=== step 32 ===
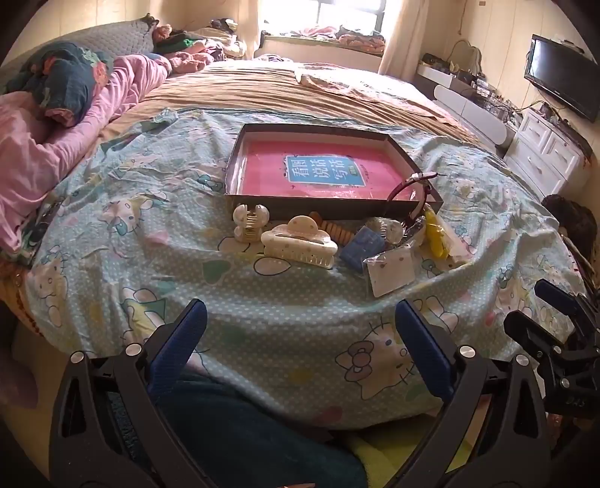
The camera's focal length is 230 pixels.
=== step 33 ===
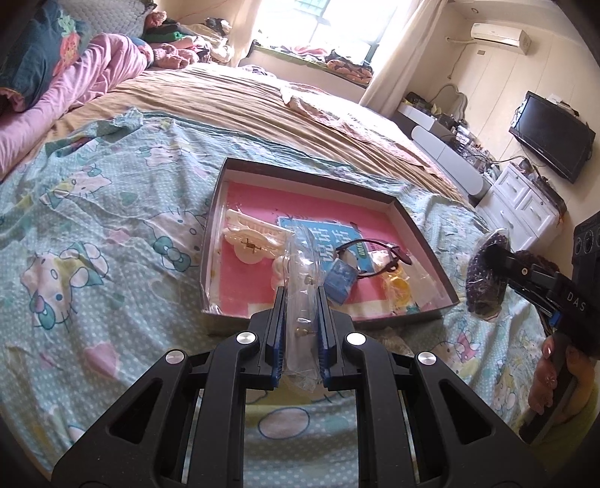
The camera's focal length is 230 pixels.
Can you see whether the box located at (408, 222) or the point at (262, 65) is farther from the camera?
point at (262, 65)

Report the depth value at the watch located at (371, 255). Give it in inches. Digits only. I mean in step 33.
11.6

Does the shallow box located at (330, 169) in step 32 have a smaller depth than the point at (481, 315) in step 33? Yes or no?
No

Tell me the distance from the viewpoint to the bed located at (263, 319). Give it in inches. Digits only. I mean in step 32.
7.5

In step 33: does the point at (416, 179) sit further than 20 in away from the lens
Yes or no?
Yes

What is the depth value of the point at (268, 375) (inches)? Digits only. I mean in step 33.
2.6

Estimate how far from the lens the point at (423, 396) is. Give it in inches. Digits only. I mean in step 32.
7.1

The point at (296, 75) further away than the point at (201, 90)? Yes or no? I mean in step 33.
Yes

